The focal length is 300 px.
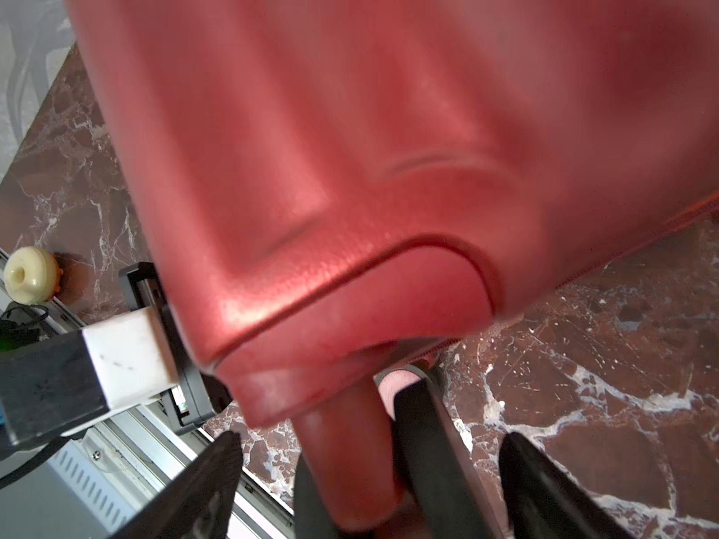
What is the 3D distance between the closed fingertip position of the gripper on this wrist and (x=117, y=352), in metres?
0.098

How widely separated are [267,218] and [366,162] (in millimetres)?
23

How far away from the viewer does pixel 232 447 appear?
90 millimetres

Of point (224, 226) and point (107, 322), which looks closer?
point (224, 226)

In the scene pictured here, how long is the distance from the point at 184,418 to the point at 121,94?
171 millimetres

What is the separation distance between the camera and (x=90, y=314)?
398mm

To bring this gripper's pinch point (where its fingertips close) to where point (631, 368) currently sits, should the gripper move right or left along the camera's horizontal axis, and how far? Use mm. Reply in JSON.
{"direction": "right", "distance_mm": 222}

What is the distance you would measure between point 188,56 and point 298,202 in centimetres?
4.5

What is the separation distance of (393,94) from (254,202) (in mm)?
36

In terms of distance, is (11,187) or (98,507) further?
(11,187)

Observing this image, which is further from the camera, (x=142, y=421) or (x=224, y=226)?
(x=142, y=421)

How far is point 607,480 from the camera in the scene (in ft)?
0.780

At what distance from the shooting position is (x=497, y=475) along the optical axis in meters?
0.258

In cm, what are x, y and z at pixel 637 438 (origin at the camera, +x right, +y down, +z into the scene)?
(22.5, 12.7, 23.6)

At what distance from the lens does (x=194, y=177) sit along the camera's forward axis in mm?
68

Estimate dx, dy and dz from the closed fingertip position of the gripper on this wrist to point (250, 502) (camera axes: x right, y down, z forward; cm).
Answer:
(-11.4, 17.1, 21.7)

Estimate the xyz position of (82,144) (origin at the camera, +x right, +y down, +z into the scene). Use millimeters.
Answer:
(-388, -164, 437)

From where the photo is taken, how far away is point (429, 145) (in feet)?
0.202

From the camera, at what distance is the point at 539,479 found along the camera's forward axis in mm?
72

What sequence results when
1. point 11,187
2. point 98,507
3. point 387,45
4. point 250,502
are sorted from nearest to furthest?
point 387,45, point 250,502, point 98,507, point 11,187

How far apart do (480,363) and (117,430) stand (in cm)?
41.3

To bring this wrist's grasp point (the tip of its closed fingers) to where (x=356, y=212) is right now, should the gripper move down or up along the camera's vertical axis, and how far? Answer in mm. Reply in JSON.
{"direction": "up", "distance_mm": 62}

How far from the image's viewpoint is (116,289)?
0.390 meters

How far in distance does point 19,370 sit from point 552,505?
0.162 m

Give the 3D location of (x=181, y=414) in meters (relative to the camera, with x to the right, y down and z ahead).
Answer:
(-0.108, 0.082, 0.186)

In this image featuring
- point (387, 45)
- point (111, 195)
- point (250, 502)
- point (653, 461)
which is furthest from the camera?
point (111, 195)

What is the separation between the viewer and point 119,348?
115 millimetres
